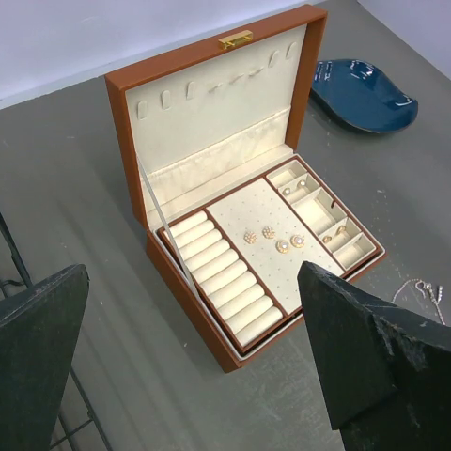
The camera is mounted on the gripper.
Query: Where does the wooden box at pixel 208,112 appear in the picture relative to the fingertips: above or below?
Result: In the picture, the wooden box at pixel 208,112 is above the fingertips.
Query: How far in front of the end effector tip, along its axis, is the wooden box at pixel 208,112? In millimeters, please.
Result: 251 mm in the pointing direction.
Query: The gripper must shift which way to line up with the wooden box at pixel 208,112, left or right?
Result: Should be right.
